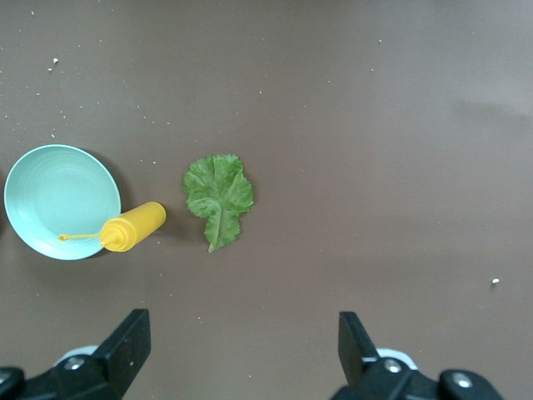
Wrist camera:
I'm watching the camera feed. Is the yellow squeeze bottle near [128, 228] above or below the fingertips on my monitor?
In the picture, the yellow squeeze bottle near [128, 228] is above the fingertips.

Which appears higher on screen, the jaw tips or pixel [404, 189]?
Pixel [404, 189] is higher in the picture.

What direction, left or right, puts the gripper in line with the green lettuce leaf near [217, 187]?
Going by the photo, left.

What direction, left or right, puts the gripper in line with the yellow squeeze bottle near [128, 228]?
Going by the photo, left.

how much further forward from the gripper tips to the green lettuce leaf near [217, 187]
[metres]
Approximately 0.392m.

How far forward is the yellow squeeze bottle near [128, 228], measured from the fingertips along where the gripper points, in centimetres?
26.4cm or so.

